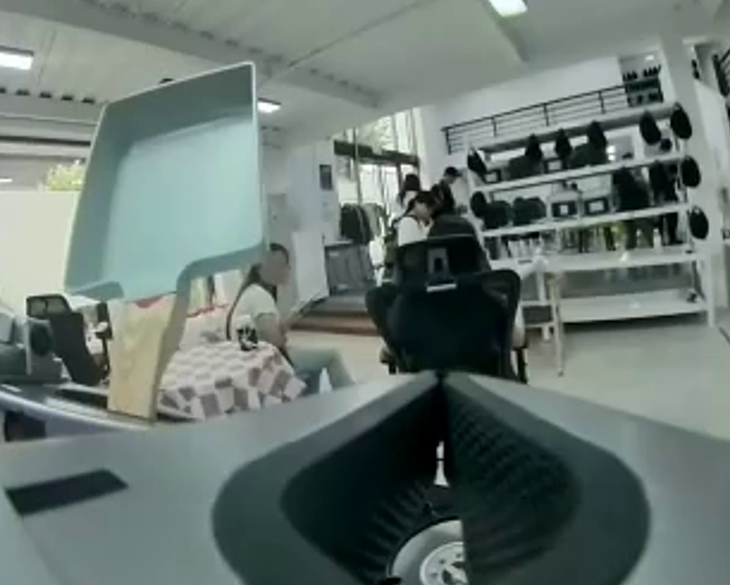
Find the distance between the point at (149, 22) and the point at (662, 254). (in m) 4.41 m
Please tell me the depth of the point at (619, 380) as seen from the camera. (in m) 1.99 m
Which is farther from the spot the photo was taken from, the raised pan at (170, 182) or the point at (335, 89)? the point at (335, 89)
Relative to the camera, is the point at (621, 22) nearer than the point at (511, 1)? no
Between the point at (619, 380) and the raised pan at (170, 182), how far is it? (in m) 2.55 m
